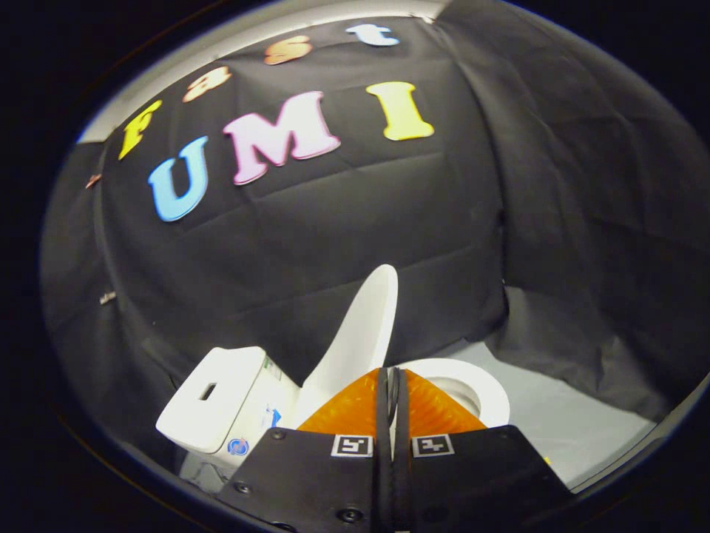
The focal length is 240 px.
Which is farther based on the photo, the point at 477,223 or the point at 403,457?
the point at 477,223

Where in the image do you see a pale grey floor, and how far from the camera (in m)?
(565, 422), 0.351 m

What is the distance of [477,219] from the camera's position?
0.752 m

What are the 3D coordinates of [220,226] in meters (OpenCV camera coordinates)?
(-0.444, -0.149, 0.698)

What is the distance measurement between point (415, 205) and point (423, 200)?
3.3 cm

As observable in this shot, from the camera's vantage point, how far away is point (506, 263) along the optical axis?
2.717ft

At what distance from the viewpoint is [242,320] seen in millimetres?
790

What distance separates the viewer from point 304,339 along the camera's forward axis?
2.689 ft

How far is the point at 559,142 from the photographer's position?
428mm

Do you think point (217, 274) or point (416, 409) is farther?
point (217, 274)

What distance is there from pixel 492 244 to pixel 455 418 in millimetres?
872

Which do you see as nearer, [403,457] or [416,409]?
[403,457]

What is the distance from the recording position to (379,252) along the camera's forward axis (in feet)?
2.432

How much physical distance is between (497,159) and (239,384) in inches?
41.22

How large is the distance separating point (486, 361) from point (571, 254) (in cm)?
59.1

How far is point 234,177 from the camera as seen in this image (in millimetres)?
662

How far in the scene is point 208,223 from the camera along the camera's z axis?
2.273ft

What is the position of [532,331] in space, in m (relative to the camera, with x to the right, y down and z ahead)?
(0.694, 0.294, 0.738)

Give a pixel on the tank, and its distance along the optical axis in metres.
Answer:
(222, 400), 0.319 metres
